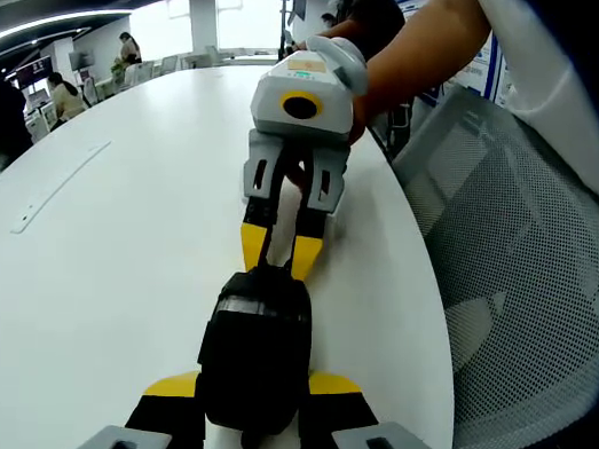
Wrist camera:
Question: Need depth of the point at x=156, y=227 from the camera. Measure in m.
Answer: 0.228 m

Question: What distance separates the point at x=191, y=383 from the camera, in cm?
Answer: 7.8 cm

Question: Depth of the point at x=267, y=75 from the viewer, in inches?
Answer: 5.7 in

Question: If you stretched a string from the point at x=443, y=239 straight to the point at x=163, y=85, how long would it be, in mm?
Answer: 1267 mm

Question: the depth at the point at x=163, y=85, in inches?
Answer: 36.1 in

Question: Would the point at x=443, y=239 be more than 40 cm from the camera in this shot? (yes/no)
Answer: no

